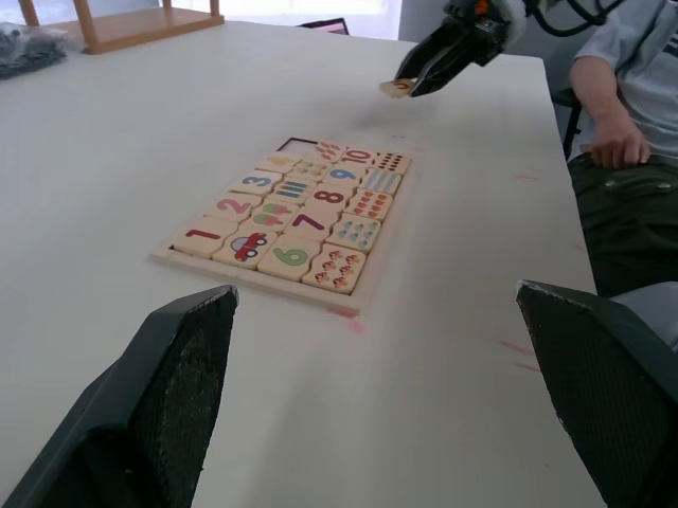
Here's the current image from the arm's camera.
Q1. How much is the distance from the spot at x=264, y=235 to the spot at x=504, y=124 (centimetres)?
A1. 32.1 cm

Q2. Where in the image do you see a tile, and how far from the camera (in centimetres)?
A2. x=399, y=87, 41.6 cm

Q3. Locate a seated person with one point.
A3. x=636, y=118

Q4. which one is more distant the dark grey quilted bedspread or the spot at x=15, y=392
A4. no dark grey quilted bedspread in this image

